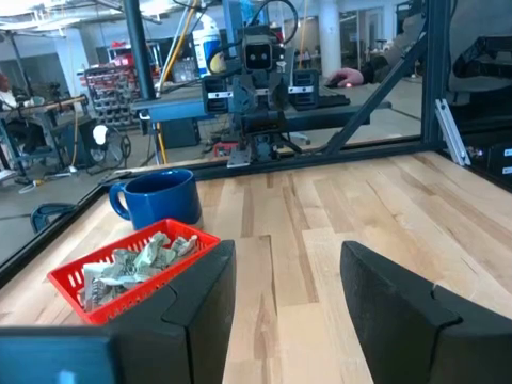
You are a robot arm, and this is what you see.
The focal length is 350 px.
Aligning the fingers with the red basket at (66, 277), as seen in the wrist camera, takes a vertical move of 14.8 cm down.
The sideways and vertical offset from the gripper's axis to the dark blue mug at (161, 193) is 13.3 cm left and 9.1 cm down.
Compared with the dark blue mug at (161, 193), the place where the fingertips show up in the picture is lower.
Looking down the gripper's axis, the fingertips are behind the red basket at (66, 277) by 21.0 cm.
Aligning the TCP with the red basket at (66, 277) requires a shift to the left.
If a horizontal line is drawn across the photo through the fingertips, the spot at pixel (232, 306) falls below it.
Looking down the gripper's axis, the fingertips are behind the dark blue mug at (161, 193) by 31.4 cm.
